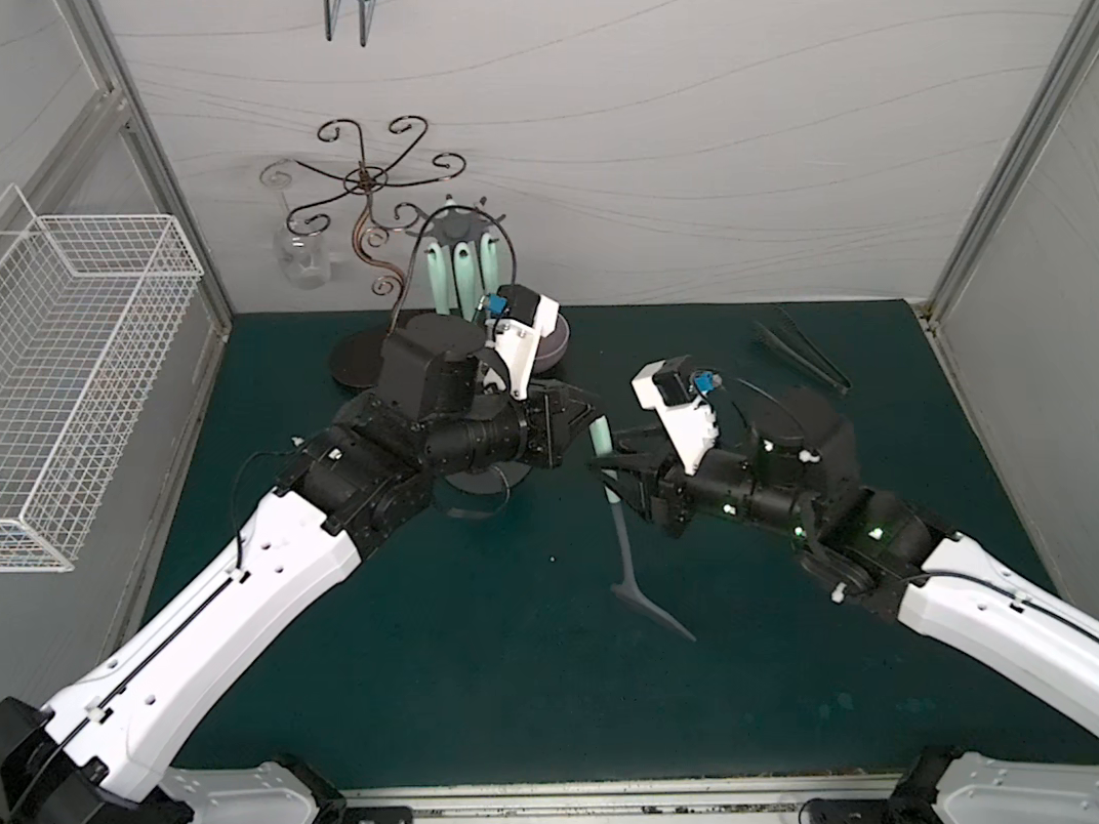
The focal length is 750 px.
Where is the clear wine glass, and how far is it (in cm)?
(297, 253), 100.7 cm
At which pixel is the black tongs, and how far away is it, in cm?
(823, 370), 115.9 cm
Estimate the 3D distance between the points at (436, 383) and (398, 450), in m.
0.058
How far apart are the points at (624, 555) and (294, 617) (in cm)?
37.2
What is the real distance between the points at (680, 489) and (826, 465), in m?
0.133
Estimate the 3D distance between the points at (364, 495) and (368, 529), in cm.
2.8
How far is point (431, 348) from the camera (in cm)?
50.9
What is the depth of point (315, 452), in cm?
50.3
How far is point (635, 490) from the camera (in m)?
0.660
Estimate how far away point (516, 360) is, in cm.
62.0
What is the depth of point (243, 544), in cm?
45.9
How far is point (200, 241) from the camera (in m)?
1.142
